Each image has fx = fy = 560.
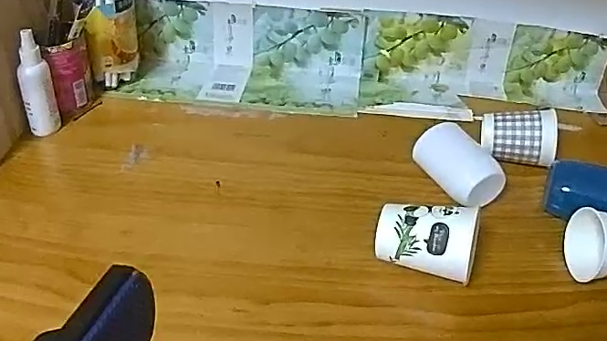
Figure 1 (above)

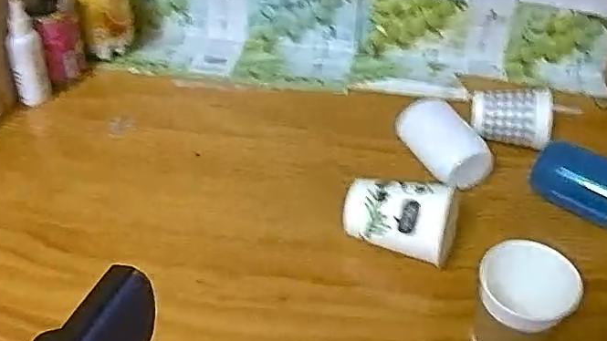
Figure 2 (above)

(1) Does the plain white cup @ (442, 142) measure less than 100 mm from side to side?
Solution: Yes.
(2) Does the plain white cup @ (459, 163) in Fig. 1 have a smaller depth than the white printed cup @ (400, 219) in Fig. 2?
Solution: No.
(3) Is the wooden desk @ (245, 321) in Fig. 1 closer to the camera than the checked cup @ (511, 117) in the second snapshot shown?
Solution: Yes.
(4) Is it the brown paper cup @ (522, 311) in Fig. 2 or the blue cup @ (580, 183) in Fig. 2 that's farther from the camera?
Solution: The blue cup.
